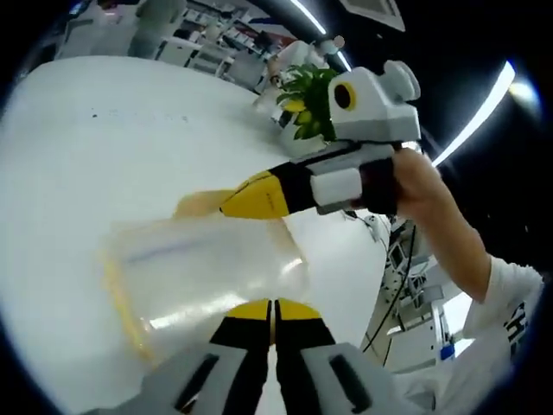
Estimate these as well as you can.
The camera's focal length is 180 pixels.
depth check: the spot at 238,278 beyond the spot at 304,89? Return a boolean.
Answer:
False
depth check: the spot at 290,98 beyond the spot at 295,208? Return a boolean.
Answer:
True
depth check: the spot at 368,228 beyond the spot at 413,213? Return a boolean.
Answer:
True
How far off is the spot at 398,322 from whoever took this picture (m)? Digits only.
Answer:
2.126
